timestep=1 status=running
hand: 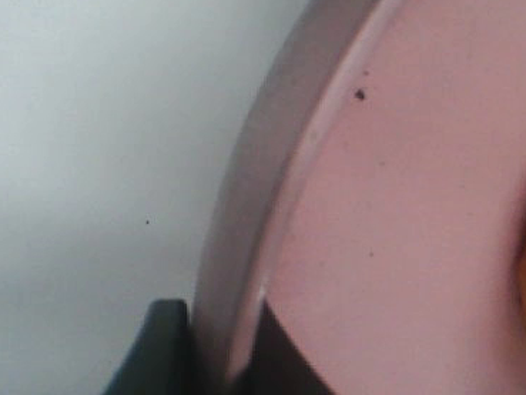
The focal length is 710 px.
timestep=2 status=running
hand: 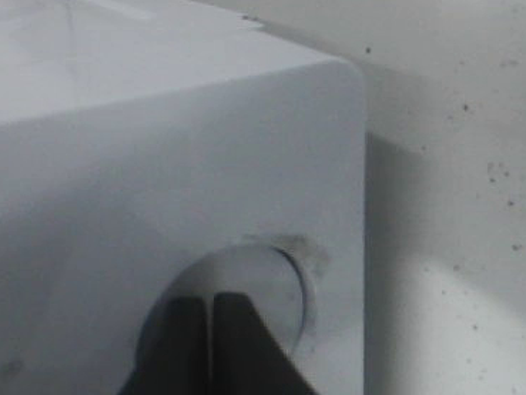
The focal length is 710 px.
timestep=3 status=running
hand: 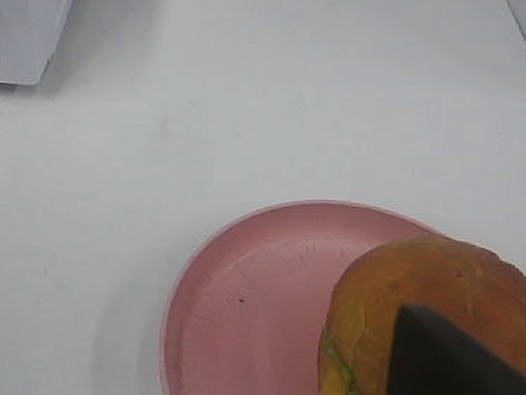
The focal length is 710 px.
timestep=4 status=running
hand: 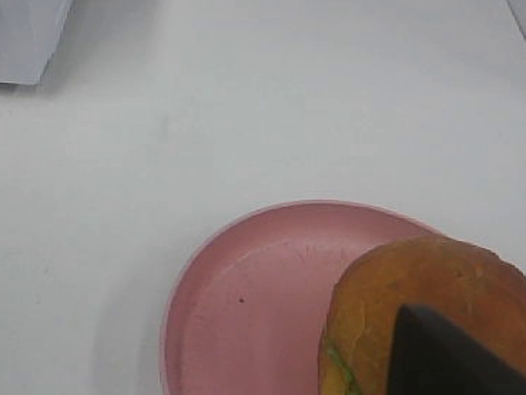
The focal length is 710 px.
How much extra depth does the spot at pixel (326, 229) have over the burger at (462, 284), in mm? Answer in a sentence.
In this image, the spot at pixel (326, 229) is behind the burger at (462, 284) by roughly 139 mm.
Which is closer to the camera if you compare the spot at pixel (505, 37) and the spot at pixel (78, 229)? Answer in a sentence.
Out of the spot at pixel (505, 37) and the spot at pixel (78, 229), closest to the camera is the spot at pixel (78, 229).
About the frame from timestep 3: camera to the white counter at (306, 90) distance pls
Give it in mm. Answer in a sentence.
The distance between the lens and the white counter at (306, 90) is 559 mm.
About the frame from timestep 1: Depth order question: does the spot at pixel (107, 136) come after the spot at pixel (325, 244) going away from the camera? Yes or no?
yes
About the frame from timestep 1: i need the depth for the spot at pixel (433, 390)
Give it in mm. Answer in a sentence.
In camera coordinates, the spot at pixel (433, 390) has a depth of 144 mm.
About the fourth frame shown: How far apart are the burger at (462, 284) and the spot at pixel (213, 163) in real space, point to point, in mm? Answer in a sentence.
The direct distance between the burger at (462, 284) and the spot at pixel (213, 163) works out to 230 mm.
